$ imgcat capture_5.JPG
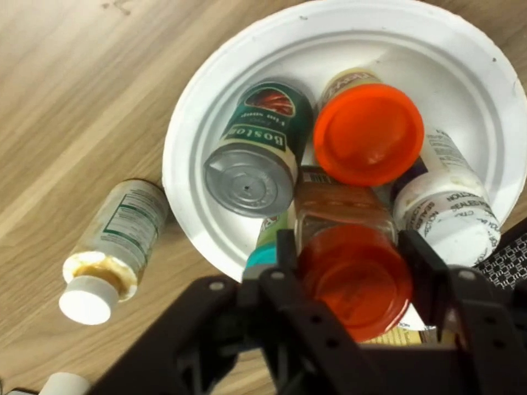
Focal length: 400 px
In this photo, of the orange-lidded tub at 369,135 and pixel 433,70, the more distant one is pixel 433,70.
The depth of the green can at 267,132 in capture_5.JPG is 18.7 centimeters.
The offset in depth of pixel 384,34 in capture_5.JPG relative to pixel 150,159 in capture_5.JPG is -7.2 centimeters.
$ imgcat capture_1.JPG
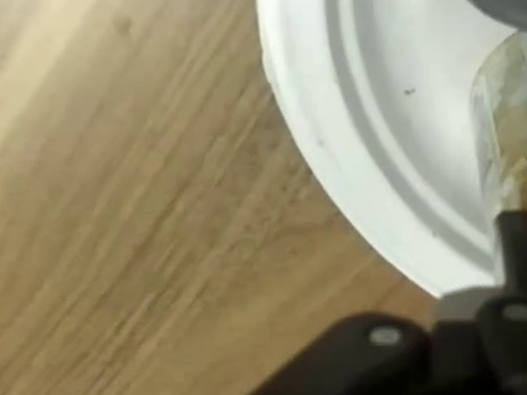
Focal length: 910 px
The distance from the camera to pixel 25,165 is 27.5 centimeters.
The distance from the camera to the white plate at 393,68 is 23.6 centimeters.
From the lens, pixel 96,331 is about 30.0 centimeters away.
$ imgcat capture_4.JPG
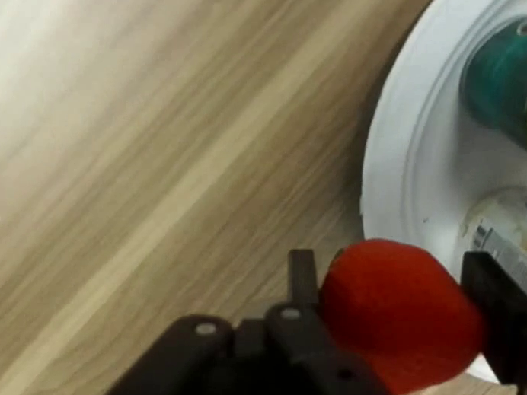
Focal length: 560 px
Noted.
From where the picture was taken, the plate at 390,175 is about 20.9 centimeters away.
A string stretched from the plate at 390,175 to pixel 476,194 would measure 5.1 centimeters.
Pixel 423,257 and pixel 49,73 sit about 14.6 centimeters from each other.
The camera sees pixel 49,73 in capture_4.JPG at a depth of 20.7 centimeters.
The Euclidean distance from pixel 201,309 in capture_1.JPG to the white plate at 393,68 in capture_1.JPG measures 10.0 centimeters.
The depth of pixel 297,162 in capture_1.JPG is 25.9 centimeters.
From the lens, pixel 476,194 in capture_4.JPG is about 23.6 centimeters away.
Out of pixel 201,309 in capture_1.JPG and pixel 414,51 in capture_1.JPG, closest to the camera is pixel 414,51 in capture_1.JPG.
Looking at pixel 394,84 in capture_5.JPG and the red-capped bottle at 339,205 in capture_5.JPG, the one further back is pixel 394,84 in capture_5.JPG.
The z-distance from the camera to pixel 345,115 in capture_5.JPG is 18.1 centimeters.
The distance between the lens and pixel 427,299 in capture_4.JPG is 14.1 centimeters.
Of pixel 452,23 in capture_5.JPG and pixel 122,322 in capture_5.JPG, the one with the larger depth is pixel 122,322 in capture_5.JPG.
